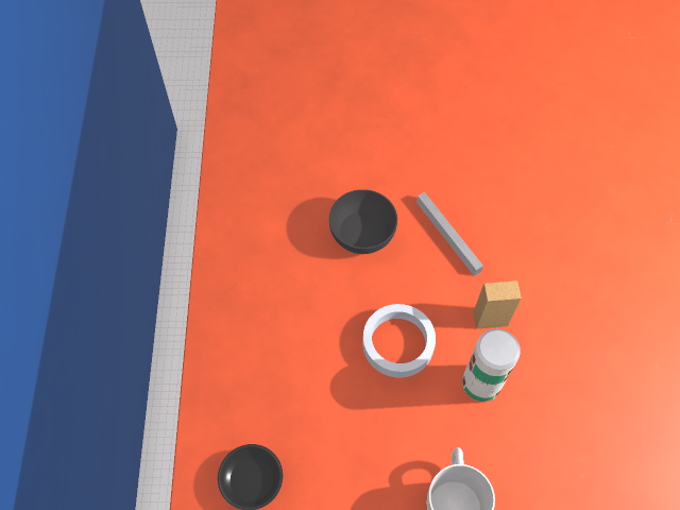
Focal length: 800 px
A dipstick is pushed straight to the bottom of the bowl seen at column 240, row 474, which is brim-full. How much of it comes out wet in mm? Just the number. 17
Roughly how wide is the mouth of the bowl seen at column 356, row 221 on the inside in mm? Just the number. 95
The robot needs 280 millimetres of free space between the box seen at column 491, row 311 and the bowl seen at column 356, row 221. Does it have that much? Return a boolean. false
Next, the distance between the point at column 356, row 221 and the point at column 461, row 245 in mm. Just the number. 160
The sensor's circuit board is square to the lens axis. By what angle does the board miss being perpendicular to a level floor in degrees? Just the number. 62
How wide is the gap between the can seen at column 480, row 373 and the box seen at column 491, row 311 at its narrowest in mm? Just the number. 53
